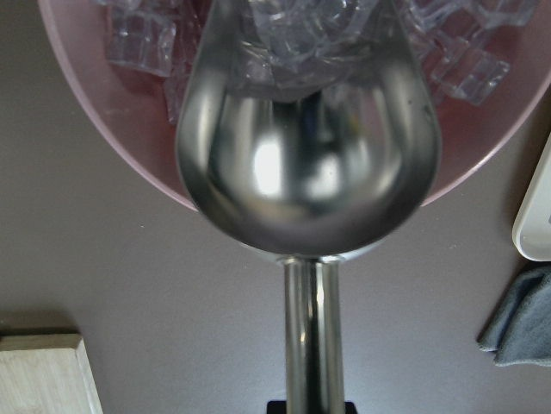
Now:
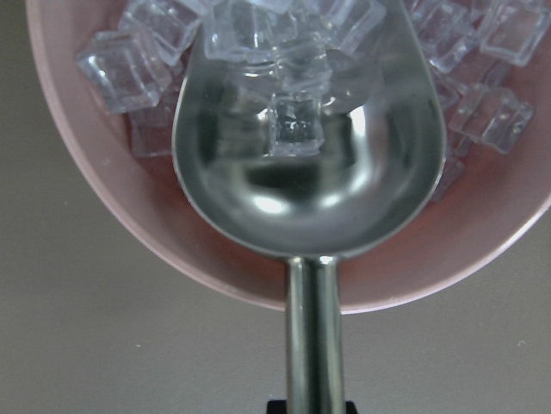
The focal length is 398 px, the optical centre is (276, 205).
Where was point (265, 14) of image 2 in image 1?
out of view
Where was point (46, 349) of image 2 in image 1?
[72, 222]
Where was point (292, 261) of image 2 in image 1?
moved
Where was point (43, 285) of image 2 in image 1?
[64, 175]
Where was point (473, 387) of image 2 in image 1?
[409, 271]
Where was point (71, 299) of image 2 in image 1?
[88, 187]
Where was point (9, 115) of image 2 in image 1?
[13, 24]
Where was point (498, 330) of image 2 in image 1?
[438, 233]
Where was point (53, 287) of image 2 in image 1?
[73, 177]
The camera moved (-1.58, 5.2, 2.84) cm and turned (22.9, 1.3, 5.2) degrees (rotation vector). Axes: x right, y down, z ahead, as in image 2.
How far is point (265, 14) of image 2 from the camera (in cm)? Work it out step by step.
Same point in image 1: out of view, so can't triangulate
Depth ≈ 16.4 cm
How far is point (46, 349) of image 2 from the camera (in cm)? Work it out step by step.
Same point in image 1: (72, 222)
Lens distortion: small
With the camera's turn undone = (72, 222) rotated by (-22.9, -1.3, -5.2) degrees = (46, 417)
Parallax in y = 417 - 349 = 68 px
Pixels from centre = 417 - 205 = 212 px
Depth = (focal length · move down - pixels from centre · move ahead) / parallax = (398 · 5.2 - 212 · 2.84) / 68 = (2069.6 - 602.08) / 68 = 1467.52 / 68 = 21.6 cm
